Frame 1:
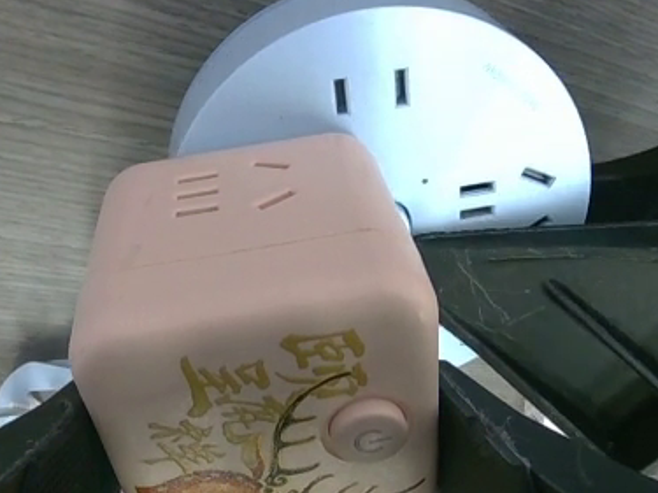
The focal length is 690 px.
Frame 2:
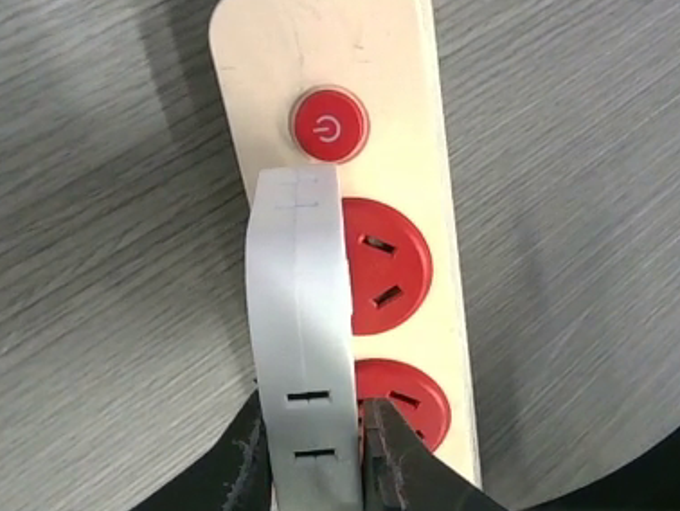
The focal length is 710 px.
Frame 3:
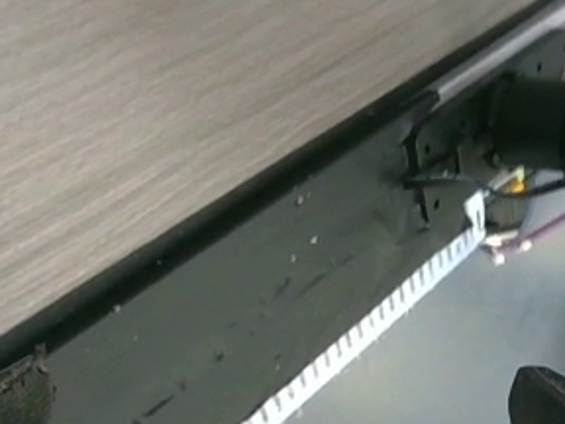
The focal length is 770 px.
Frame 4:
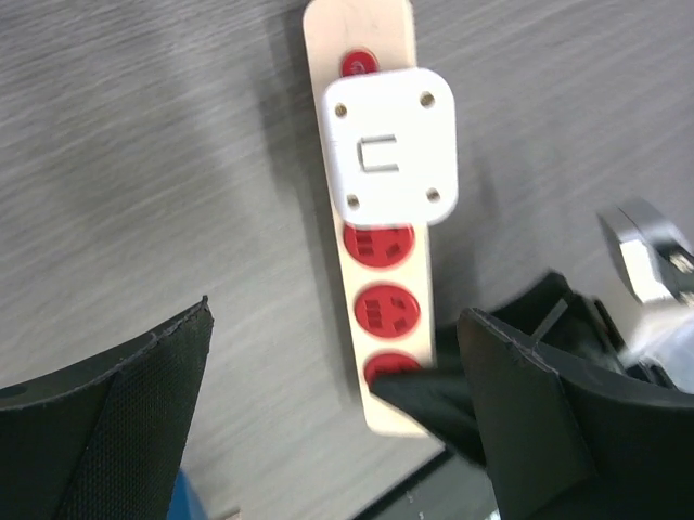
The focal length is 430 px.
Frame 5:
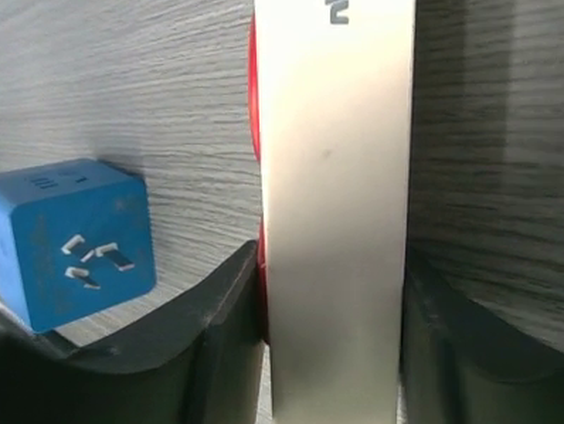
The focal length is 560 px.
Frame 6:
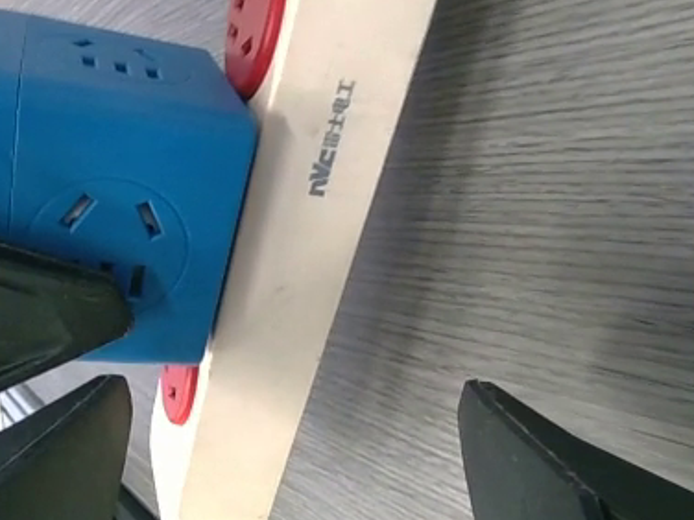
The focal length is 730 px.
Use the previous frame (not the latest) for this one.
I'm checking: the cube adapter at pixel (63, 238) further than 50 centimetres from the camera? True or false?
False.

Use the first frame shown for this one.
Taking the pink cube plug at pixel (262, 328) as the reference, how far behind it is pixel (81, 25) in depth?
10 centimetres.

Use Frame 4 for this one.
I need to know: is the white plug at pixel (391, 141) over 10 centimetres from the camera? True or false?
True.

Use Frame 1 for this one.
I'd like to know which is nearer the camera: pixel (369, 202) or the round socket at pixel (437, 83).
Pixel (369, 202).

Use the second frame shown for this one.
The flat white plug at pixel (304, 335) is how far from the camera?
12 centimetres.

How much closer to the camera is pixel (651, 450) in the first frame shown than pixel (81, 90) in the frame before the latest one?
13 centimetres.

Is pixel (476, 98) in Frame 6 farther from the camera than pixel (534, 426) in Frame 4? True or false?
True.

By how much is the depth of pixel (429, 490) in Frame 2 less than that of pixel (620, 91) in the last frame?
5 centimetres.

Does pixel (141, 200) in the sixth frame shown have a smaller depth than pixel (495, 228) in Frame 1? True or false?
True.

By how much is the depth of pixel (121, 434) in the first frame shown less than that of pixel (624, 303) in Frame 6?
4 centimetres.

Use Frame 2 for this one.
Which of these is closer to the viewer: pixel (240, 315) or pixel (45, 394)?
Pixel (45, 394).

